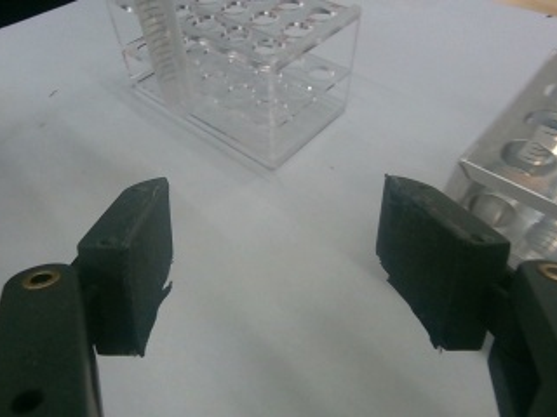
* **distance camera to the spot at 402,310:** 18.4 centimetres
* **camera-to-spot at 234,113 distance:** 24.2 centimetres
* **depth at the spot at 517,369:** 6.8 centimetres
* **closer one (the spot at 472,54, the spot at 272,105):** the spot at 272,105
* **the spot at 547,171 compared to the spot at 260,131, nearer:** the spot at 547,171
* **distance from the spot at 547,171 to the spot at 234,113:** 16.7 centimetres
